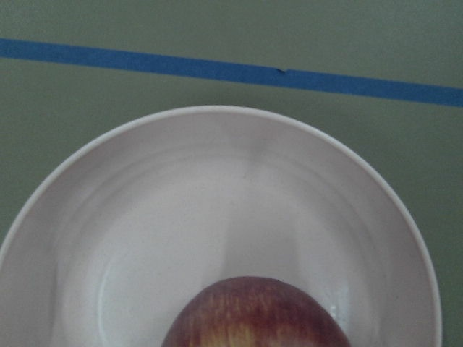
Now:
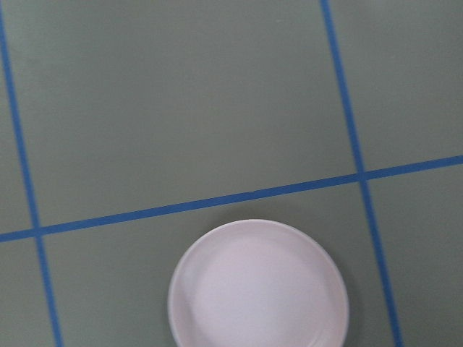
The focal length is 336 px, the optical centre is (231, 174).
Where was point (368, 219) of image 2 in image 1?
out of view
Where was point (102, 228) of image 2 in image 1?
out of view
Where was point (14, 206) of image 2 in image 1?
out of view
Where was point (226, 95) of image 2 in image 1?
out of view
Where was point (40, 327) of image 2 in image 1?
out of view
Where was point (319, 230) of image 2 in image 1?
[411, 192]
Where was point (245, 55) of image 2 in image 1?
out of view
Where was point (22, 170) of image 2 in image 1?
out of view
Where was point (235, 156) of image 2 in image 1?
out of view
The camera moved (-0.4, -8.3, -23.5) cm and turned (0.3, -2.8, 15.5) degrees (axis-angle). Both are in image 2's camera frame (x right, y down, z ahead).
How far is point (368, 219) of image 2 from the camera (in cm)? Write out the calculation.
Same point in image 1: out of view, so can't triangulate
Depth by eye ≈ 40.6 cm
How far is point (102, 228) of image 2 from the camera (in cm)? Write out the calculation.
Same point in image 1: out of view, so can't triangulate
Depth by eye ≈ 41.4 cm
